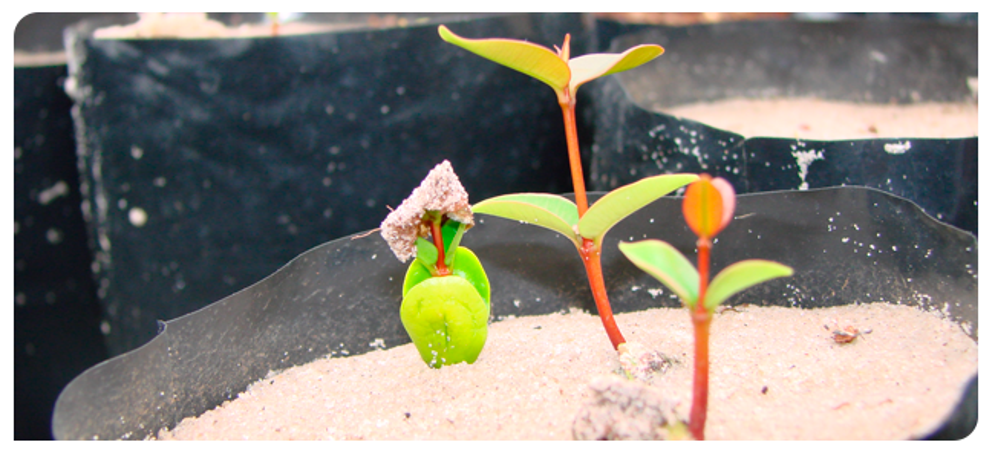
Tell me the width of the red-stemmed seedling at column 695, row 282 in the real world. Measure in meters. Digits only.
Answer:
0.025
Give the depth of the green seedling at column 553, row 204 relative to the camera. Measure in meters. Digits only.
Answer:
0.157
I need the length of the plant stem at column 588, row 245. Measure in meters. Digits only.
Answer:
0.048
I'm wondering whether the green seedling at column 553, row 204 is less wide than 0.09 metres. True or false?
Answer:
True
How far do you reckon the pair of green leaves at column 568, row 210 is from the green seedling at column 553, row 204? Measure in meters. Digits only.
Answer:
0.004
